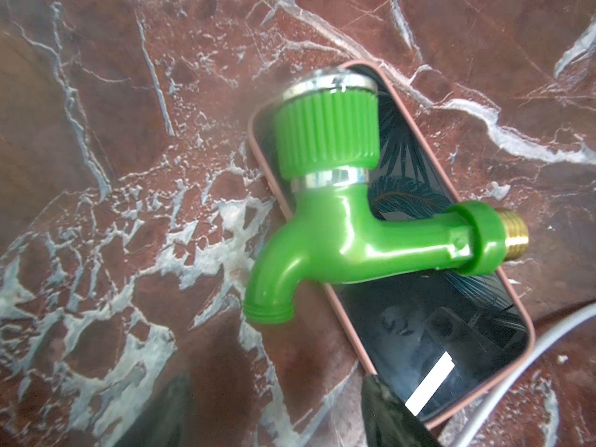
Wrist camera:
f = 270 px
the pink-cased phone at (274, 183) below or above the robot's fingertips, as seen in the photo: above
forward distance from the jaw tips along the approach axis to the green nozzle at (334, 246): 22 millimeters
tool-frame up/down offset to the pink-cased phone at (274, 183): up: 50 millimeters
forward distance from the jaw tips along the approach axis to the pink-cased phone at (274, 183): 65 millimeters
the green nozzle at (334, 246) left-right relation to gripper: right
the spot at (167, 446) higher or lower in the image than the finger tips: lower
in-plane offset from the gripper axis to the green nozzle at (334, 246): right: 22 millimeters; up: 41 millimeters
